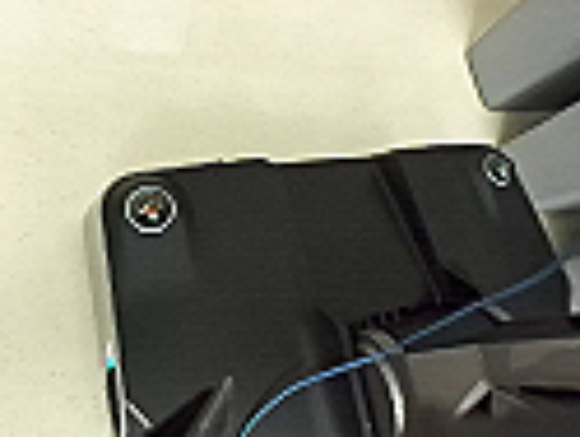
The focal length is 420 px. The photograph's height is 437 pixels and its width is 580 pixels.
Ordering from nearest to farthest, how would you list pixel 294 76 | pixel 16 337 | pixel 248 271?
pixel 248 271
pixel 16 337
pixel 294 76

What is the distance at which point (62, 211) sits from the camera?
70.9 cm

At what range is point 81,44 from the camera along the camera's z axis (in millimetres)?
803

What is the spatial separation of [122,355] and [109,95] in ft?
1.813

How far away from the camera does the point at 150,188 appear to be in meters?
0.472

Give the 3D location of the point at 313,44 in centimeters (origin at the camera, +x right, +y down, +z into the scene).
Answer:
(5.5, -41.3, 99.7)

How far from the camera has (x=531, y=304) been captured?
60.3 cm

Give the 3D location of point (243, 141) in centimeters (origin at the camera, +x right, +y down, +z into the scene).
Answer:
(-9.5, -15.8, 86.6)

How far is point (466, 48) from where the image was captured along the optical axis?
118.4 centimetres

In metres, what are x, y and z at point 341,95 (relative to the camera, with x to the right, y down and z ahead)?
(0.120, -0.289, 0.986)

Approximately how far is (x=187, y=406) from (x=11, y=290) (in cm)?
67.2

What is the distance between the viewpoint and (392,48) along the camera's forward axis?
3.550ft

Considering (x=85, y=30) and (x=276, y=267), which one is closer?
(x=276, y=267)

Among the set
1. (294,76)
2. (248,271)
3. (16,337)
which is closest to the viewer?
(248,271)

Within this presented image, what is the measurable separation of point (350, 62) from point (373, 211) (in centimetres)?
55.0

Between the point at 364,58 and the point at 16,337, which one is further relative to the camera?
the point at 364,58

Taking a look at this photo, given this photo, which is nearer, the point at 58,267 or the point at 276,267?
the point at 276,267

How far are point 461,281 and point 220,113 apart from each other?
1.851 ft

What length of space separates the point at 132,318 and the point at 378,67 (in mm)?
871

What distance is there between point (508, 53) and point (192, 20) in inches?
31.08

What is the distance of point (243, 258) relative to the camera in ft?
1.593

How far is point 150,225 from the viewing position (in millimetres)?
463

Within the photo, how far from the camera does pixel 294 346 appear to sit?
457 millimetres
